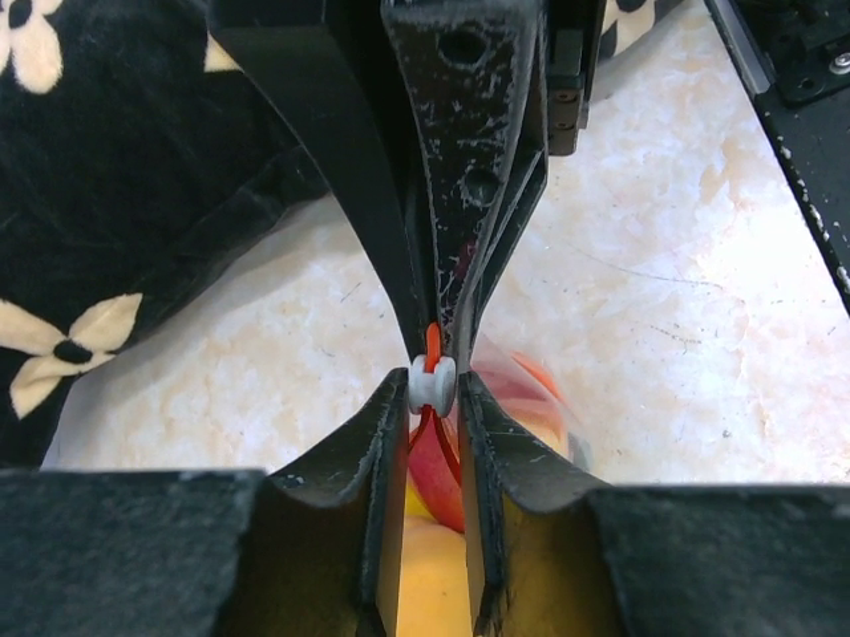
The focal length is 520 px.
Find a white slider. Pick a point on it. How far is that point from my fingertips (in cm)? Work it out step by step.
Where the fingertips would meet: at (435, 386), depth ≈ 14.9 cm
White slider: at (432, 390), depth ≈ 13.0 cm
Forward = object depth - fingertip depth = 13.0 - 14.9 = -1.9 cm
Right of the fingertips ≈ -0.1 cm
Down from the fingertips ≈ -0.1 cm
Straight-line distance = sqrt(forward^2 + right^2 + down^2) = sqrt((-1.9)^2 + (-0.1)^2 + (-0.1)^2) = 1.9 cm
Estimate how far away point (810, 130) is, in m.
0.336
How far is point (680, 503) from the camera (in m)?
0.033
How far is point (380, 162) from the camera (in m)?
0.104
